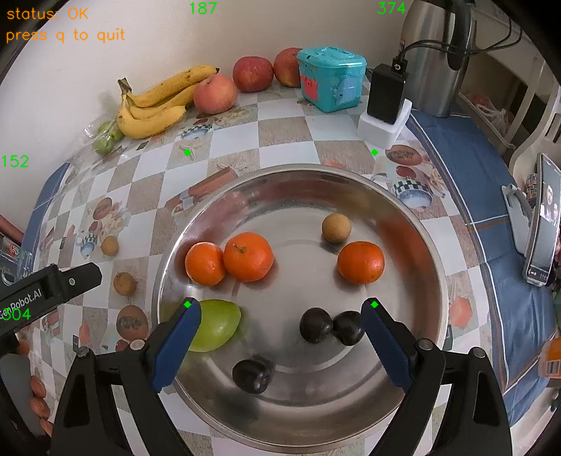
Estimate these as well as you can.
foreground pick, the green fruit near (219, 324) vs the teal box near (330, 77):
the green fruit
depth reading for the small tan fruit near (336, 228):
0.17 meters
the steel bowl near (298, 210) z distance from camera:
0.20 meters
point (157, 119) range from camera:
0.28 meters
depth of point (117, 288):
0.18 meters
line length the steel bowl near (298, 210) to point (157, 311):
0.15 meters
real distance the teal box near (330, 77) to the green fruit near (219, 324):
0.30 meters
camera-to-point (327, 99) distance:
0.24 meters
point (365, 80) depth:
0.31 meters
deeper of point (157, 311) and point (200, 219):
point (200, 219)
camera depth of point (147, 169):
0.27 meters
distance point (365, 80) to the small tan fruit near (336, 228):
0.35 meters
